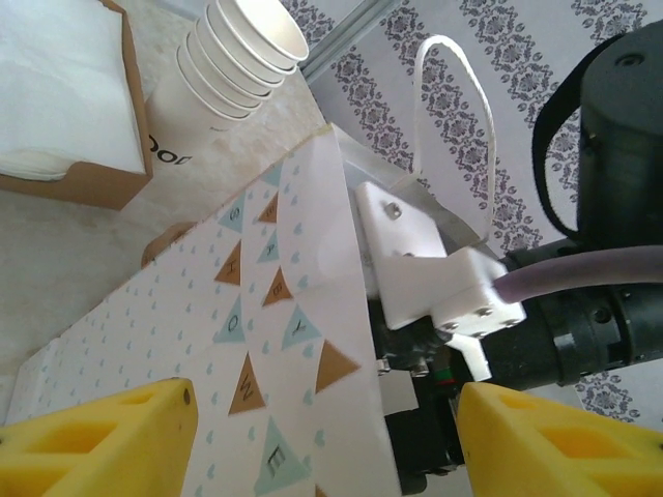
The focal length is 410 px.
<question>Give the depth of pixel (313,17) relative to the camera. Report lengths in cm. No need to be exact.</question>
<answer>77</answer>
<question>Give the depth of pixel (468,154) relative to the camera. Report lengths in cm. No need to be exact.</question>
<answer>75</answer>
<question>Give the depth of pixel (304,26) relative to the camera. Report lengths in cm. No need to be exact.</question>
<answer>79</answer>
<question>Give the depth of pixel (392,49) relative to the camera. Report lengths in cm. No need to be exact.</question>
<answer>80</answer>
